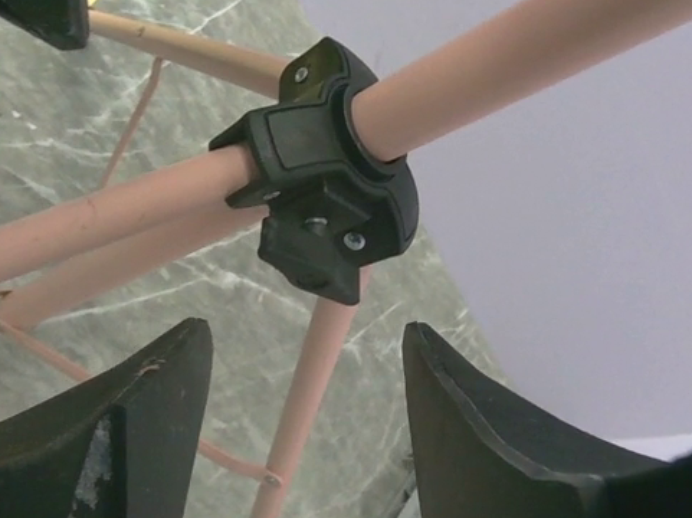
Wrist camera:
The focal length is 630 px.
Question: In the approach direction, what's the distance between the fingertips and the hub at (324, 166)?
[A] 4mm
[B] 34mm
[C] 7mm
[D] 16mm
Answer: [B] 34mm

